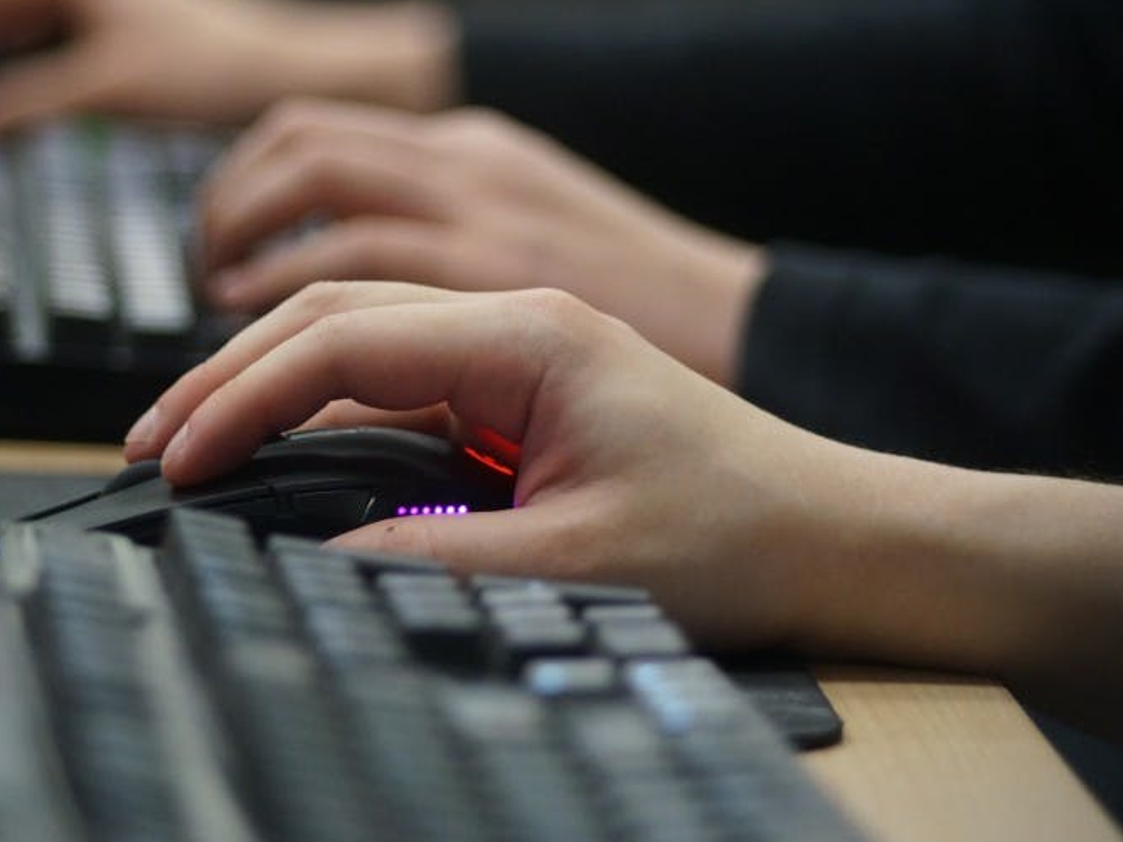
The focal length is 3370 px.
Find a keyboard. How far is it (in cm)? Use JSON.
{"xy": [17, 278], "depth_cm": 108.8}
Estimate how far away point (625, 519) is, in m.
0.855
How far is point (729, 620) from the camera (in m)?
0.871
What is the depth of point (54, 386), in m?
1.028
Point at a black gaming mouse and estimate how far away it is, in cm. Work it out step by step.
Pixel: (310, 485)
Edge pixels: (47, 519), (505, 468)
Span in the image = sqrt((505 - 47)^2 + (519 - 468)^2) = 461 px
Real span: about 11.9 cm
Depth = focal length * real span / span in the image = 3370 * 11.9 / 461 = 87.0 cm
